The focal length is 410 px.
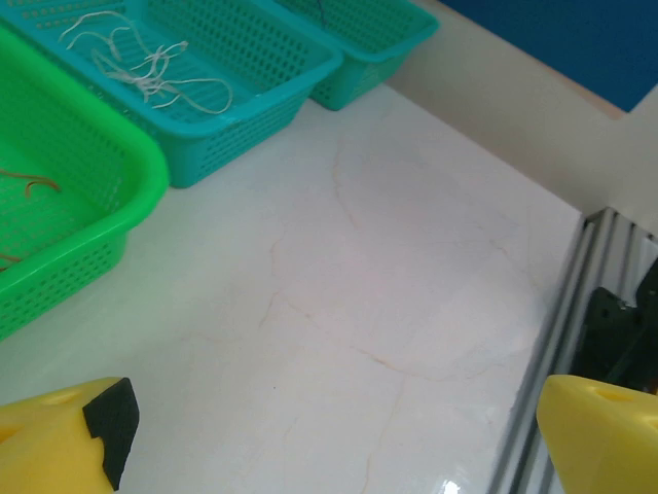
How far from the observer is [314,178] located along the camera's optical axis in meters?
0.47

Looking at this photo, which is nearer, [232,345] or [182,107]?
[232,345]

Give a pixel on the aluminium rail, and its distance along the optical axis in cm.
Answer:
(576, 298), 48.2 cm

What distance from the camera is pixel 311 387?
1.051 feet

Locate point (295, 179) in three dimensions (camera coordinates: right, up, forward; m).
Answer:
(-0.039, 0.077, 0.465)

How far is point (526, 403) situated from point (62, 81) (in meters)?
0.48

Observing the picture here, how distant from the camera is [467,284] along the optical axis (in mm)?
440

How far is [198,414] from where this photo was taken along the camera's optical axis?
0.28 meters

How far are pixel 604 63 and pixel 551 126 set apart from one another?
0.341ft

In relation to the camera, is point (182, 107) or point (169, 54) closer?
point (182, 107)

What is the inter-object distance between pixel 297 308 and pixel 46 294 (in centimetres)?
18.7

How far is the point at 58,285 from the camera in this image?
0.27 metres

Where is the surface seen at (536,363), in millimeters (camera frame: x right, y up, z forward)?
(206, -117, 400)

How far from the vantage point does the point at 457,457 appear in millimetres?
319

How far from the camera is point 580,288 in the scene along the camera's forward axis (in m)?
0.50

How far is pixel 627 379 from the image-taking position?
0.39 meters

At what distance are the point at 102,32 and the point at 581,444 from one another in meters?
0.64

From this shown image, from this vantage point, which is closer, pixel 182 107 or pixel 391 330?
pixel 391 330
